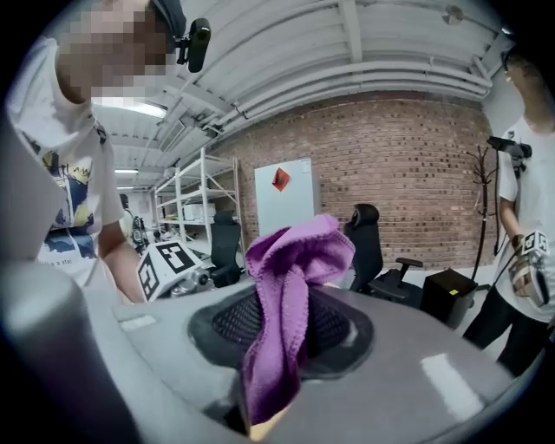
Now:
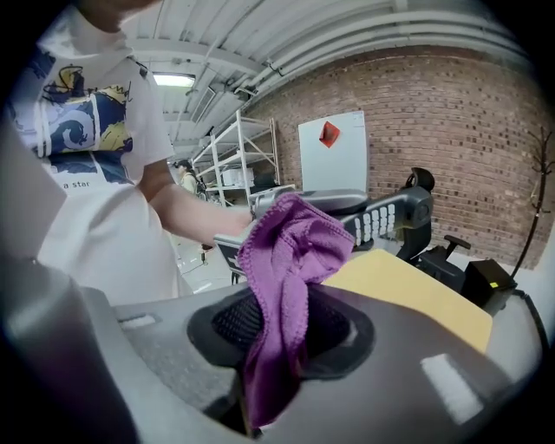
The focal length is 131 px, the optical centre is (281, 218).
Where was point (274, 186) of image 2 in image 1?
[233, 224]
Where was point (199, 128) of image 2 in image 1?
[166, 158]
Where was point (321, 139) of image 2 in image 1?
[273, 183]
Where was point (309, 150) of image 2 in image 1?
[263, 192]
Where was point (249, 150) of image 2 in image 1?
[211, 186]
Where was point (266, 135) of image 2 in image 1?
[229, 173]
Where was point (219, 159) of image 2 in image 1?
[182, 191]
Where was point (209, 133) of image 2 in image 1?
[175, 165]
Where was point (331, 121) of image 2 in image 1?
[283, 168]
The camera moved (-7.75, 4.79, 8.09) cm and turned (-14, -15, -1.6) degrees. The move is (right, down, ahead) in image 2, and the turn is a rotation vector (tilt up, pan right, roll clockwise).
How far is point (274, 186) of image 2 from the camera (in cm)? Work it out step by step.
Match in image 1: (233, 224)
Lens distortion: small
Without the rotation = (233, 224) rotated by (14, 15, 1.6) degrees = (269, 191)
Shift in x = 269 - 274 = -5 px, too small to triangulate
Depth ≈ 134.0 cm
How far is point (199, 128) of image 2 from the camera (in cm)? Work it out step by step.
Match in image 1: (166, 158)
Lens distortion: too large to triangulate
Depth ≈ 287.1 cm
